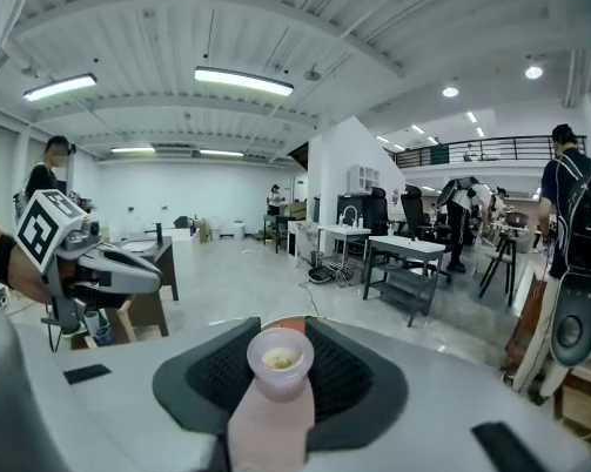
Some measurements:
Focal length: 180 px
In this image, the depth of the surface at (x=240, y=208) is roughly 551 centimeters.
In this image, the depth of the surface at (x=336, y=126) is roughly 292 centimeters.
In this image, the depth of the surface at (x=390, y=137) is roughly 666 centimeters.
In this image, the depth of the surface at (x=180, y=76) is roughly 161 centimeters.
In this image, the depth of the surface at (x=167, y=89) is roughly 179 centimeters.
